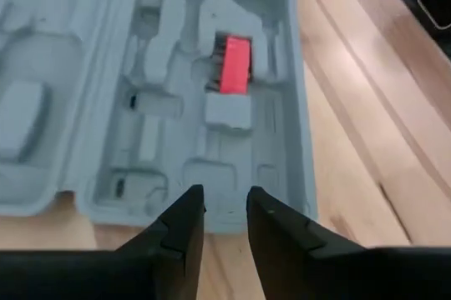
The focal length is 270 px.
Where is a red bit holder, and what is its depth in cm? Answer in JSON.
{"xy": [237, 57], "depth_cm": 18.2}
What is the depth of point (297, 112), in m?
0.167
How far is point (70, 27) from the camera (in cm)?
17.5
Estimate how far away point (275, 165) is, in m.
0.173
